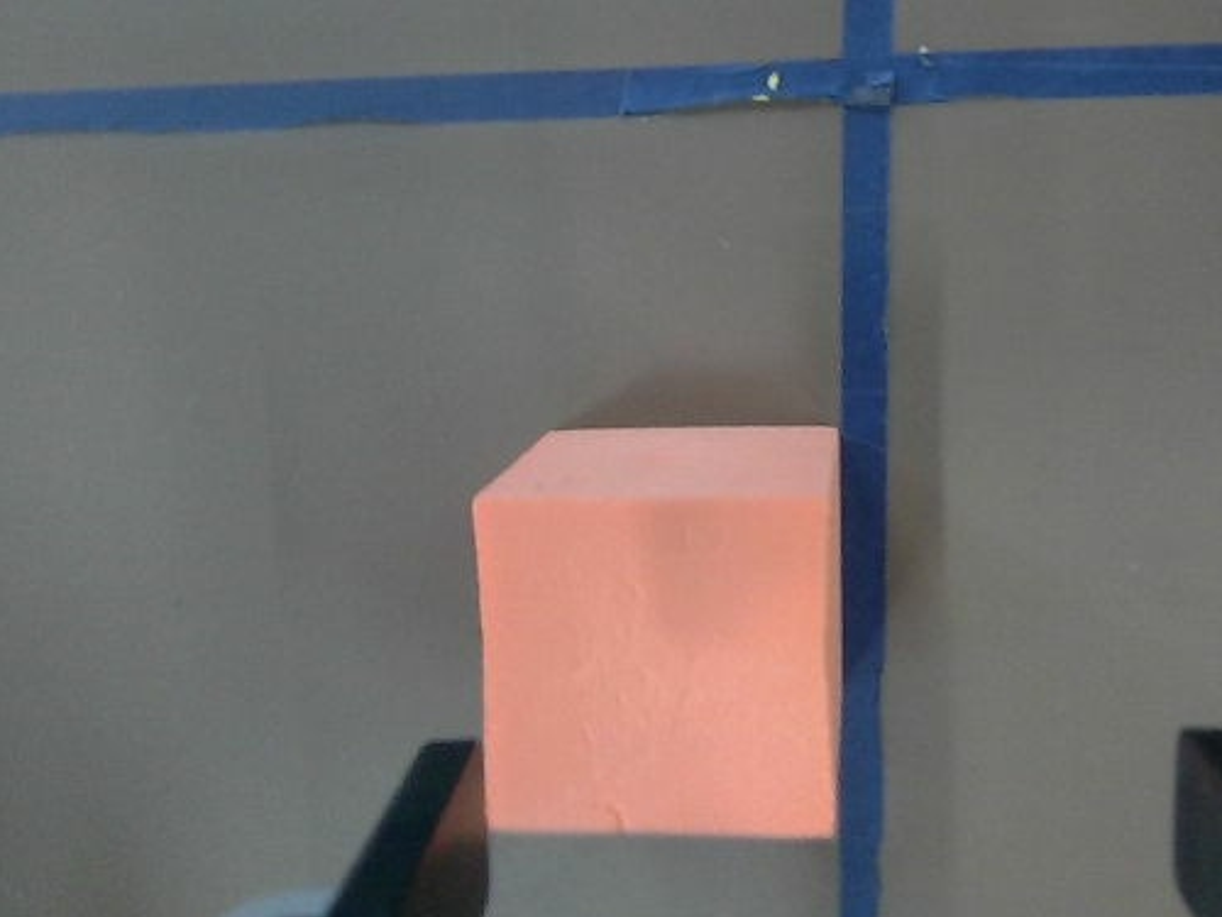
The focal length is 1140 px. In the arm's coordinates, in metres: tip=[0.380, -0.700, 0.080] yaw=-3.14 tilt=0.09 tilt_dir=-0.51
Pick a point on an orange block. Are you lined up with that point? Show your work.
Orange block: at (663, 629)
Where the gripper would land: (824, 696)
Gap right in the image: about -0.026 m
Gap up in the image: about 0.011 m
Image right, in the arm's axes = (cos(yaw), sin(yaw)) = (cos(-3.14), sin(-3.14)) = (-1.000, -0.002)
Image up, in the arm's axes = (-sin(yaw), cos(yaw)) = (0.002, -1.000)
Move = gap right * image right + gap up * image up = -0.026 * (-1.000, -0.002) + 0.011 * (0.002, -1.000) = (0.026, -0.011) m
Goal = tip + move = (0.380, -0.700) + (0.026, -0.011) = (0.406, -0.711) m
Length of the move = sqrt(0.026^2 + (-0.011)^2) = 0.028 m
Lined up (within 0.02 m)? 0.028 >= 0.02, so no
